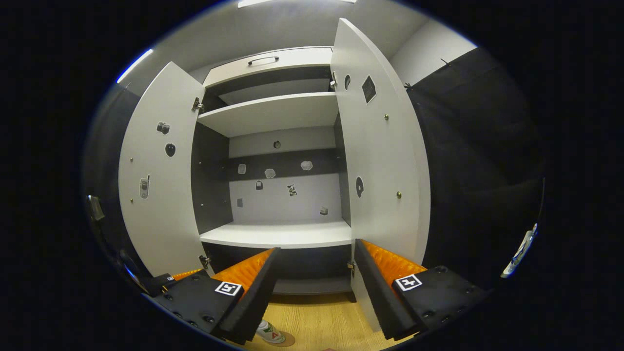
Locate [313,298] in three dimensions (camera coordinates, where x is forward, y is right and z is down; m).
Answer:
(0.456, 0.004, 0.540)

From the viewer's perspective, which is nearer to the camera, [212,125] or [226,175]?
[212,125]

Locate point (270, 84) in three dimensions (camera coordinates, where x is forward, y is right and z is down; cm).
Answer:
(51.2, -17.3, -43.7)

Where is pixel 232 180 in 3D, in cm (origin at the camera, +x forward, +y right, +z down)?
(74.8, -42.4, 0.8)

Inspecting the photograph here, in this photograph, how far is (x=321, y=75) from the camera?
18.71 inches

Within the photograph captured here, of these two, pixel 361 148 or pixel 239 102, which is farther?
pixel 239 102

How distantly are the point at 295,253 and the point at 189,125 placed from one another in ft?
2.36

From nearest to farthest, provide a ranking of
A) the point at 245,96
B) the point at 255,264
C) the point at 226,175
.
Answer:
the point at 255,264 < the point at 245,96 < the point at 226,175

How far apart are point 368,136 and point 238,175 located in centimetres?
71.3

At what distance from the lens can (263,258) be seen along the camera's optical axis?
124mm

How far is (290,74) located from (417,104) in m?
0.95

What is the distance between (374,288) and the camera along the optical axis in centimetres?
7.6

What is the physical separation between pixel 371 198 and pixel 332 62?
470 millimetres

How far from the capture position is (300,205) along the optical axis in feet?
2.52

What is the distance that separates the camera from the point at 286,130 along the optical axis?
0.77 metres

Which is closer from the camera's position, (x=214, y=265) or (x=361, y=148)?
(x=361, y=148)

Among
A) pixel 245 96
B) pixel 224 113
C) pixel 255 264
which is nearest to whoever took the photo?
pixel 255 264

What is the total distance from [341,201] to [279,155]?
40.3cm

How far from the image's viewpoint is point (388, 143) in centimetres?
16.8

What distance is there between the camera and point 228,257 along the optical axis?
562 mm

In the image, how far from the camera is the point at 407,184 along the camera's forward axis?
5.45 inches

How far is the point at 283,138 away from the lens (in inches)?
30.34

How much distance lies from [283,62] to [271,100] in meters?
0.20
